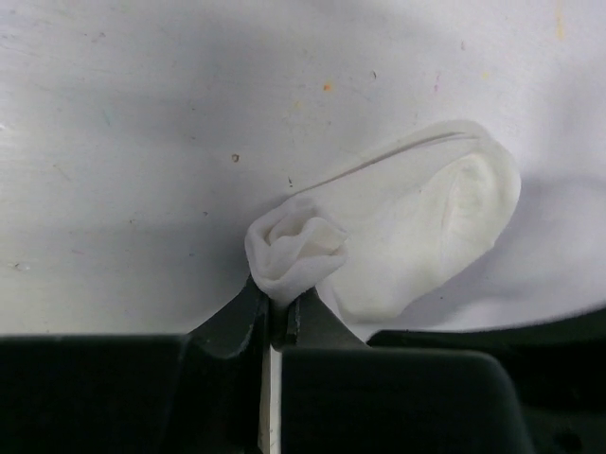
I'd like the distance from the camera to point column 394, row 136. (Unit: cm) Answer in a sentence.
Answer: In this image, the depth of point column 394, row 136 is roughly 16.4 cm.
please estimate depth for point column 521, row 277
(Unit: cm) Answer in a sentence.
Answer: Looking through the camera, point column 521, row 277 is about 29.4 cm away.
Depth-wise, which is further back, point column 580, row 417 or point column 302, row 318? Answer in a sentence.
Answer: Of point column 580, row 417 and point column 302, row 318, the one farther from the camera is point column 580, row 417.
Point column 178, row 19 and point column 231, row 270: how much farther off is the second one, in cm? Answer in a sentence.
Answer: The depth of point column 231, row 270 minus the depth of point column 178, row 19 comes out to 4.7 cm.
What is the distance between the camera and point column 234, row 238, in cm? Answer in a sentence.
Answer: The z-distance from the camera to point column 234, row 238 is 14.6 cm.
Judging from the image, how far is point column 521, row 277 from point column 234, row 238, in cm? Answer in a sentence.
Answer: Point column 521, row 277 and point column 234, row 238 are 25.3 cm apart.
